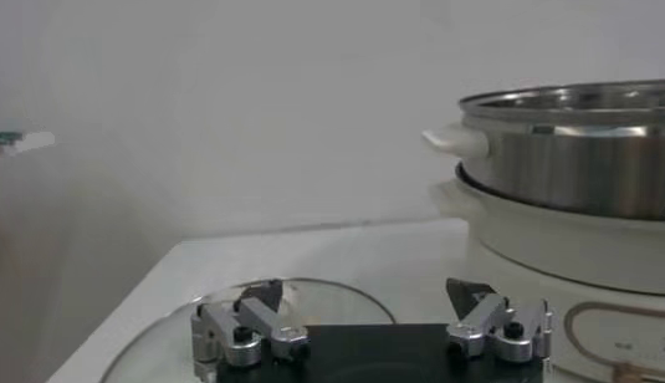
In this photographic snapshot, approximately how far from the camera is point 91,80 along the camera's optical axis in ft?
2.116

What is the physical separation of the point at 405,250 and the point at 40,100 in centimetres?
61.7

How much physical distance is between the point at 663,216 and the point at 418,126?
433mm

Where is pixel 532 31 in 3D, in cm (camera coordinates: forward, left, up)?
(62.3, -31.2, 24.9)

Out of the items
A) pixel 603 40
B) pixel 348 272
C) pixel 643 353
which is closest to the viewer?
pixel 643 353

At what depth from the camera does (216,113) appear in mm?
659

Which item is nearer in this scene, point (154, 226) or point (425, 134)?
point (425, 134)

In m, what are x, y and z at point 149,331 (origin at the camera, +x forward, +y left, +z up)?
(0.455, 0.202, -0.154)

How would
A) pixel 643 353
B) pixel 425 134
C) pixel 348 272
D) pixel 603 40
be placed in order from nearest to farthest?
1. pixel 643 353
2. pixel 425 134
3. pixel 348 272
4. pixel 603 40

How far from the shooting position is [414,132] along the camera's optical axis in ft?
2.187

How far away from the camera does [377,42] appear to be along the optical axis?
2.057 feet

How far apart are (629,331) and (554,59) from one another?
0.487 meters

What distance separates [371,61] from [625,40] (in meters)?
0.408

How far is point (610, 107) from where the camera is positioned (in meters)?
0.465

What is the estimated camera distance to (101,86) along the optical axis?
647mm

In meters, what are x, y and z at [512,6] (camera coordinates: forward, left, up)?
(0.612, -0.276, 0.282)

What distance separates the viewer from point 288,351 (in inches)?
6.11

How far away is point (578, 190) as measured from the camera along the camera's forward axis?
279 millimetres

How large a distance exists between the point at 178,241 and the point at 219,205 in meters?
0.102

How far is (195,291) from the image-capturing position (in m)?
0.534

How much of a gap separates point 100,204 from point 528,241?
0.672m

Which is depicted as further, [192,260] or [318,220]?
[318,220]

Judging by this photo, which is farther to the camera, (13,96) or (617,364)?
(13,96)
